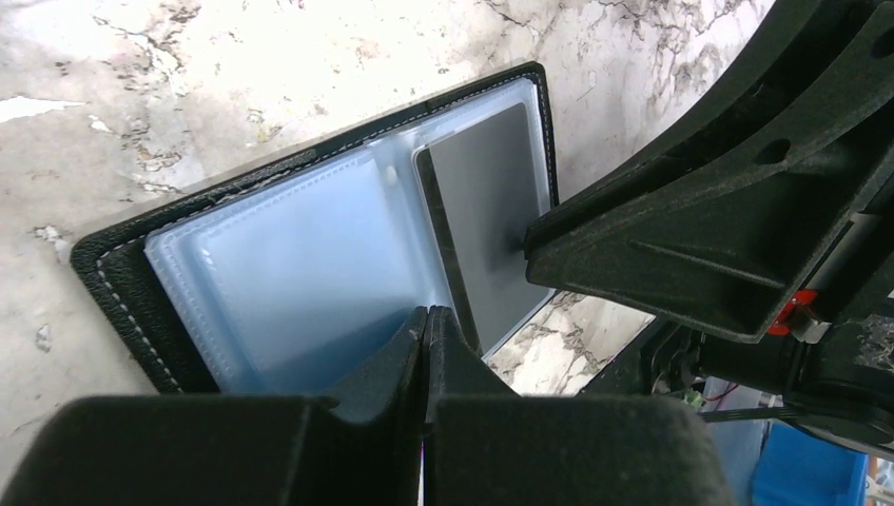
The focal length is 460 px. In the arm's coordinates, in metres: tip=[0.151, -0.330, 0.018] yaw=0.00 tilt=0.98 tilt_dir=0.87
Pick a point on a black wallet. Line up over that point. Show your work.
Black wallet: at (110, 260)
Going straight down, the gripper lands at: (420, 312)
Offset right in the picture: about -0.081 m
Offset up in the picture: about 0.028 m
Picture right, in the arm's axes = (cos(yaw), sin(yaw)) = (cos(0.00), sin(0.00)) = (1.000, 0.000)
Picture up, in the arm's axes = (-sin(yaw), cos(yaw)) = (0.000, 1.000)
Move = offset right * picture right + offset up * picture up = -0.081 * (1.000, 0.000) + 0.028 * (0.000, 1.000) = (-0.081, 0.028) m
Goal = tip + move = (0.151, -0.330) + (-0.081, 0.028) = (0.070, -0.302) m
Distance to move = sqrt((-0.081)^2 + 0.028^2) = 0.086 m
Lined up before the move (within 0.02 m)? 0.086 >= 0.02, so no
